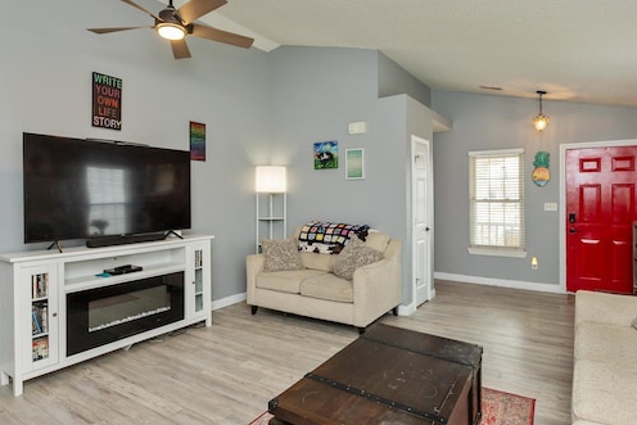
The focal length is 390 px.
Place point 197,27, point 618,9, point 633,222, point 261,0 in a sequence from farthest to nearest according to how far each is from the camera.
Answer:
point 633,222
point 261,0
point 197,27
point 618,9

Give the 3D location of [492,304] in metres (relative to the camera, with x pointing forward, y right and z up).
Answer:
(4.64, 2.09, -1.11)

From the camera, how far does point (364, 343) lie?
2.21 metres

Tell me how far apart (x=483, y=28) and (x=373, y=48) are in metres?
1.58

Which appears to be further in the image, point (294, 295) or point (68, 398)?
point (294, 295)

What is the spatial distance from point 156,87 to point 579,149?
512 centimetres

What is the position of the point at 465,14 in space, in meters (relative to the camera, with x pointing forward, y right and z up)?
(2.88, 1.08, 1.44)

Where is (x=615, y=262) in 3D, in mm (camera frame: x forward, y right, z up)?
(4841, 3732, -630)

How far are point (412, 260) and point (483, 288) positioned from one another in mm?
1760

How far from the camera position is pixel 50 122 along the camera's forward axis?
3.20 metres

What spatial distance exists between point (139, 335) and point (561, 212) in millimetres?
5211

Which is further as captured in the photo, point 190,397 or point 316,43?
point 316,43

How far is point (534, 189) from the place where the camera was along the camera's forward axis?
535 cm

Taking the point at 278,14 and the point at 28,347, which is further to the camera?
the point at 278,14

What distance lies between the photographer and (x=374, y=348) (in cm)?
213

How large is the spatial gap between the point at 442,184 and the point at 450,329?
287cm

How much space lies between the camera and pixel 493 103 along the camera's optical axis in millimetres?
5570

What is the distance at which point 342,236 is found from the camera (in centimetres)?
441

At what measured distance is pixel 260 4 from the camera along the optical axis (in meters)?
3.73

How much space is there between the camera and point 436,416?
1.46m

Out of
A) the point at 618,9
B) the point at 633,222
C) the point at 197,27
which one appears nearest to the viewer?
the point at 618,9

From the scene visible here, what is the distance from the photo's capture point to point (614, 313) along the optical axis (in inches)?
102

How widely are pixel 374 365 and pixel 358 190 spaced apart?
291cm
